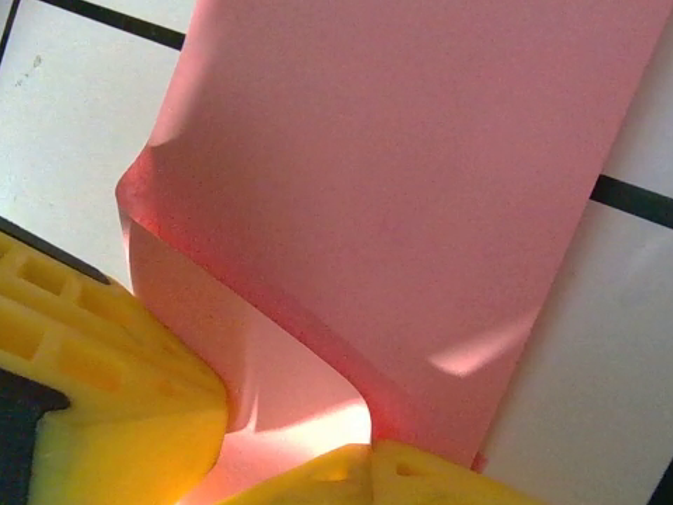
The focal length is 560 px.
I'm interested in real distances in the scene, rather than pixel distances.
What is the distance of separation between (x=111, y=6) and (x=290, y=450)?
0.119 metres

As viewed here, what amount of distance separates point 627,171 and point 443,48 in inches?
1.47

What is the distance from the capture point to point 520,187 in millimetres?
87

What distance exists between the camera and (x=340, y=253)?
0.103 m

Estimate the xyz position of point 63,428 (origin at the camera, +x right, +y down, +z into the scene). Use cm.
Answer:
(-3.5, 2.3, 7.2)

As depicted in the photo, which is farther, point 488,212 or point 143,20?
point 143,20

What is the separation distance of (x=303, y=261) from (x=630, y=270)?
0.056 metres

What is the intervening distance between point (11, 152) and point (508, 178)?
144 mm

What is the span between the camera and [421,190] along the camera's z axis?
0.095 meters

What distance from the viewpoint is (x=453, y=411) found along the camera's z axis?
89 mm

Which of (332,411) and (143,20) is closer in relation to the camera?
(332,411)

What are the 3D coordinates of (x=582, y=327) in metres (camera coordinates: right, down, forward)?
(0.036, 0.011, 0.080)

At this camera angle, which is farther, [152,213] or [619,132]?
[152,213]

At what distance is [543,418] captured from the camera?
0.081 m

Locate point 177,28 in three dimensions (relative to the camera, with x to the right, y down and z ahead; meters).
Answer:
(-0.037, -0.052, 0.131)

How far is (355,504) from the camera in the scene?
69mm

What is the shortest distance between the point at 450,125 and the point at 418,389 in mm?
45

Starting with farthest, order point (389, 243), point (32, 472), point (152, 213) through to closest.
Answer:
point (152, 213) > point (389, 243) > point (32, 472)

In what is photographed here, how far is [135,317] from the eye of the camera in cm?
11.1

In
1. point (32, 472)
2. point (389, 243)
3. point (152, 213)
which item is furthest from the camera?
point (152, 213)

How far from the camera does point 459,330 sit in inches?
3.52

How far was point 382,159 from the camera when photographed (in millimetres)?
100

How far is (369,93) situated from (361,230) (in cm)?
2.5
